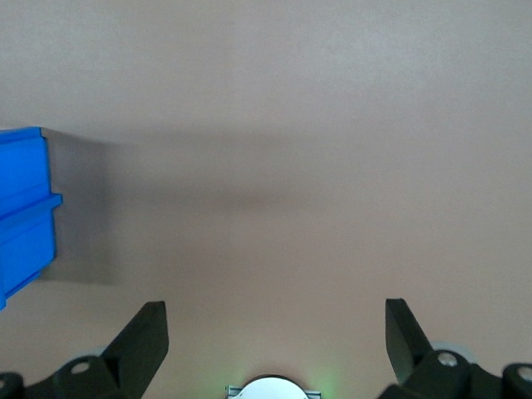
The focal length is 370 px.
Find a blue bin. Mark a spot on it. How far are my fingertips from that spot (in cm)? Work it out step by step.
Where the fingertips would meet: at (276, 305), depth ~ 16.4 cm
Blue bin: at (23, 199), depth ~ 57.0 cm
Ahead = object depth - fingertip depth = 57.0 - 16.4 = 40.6 cm
Right of the fingertips ~ -42.0 cm
Down from the fingertips ~ -1.4 cm
Distance = sqrt(ahead**2 + right**2 + down**2) = sqrt(40.6**2 + (-42.0)**2 + (-1.4)**2) = 58.4 cm
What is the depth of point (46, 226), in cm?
63.0
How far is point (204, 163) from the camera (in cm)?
62.8
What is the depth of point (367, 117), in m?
0.606
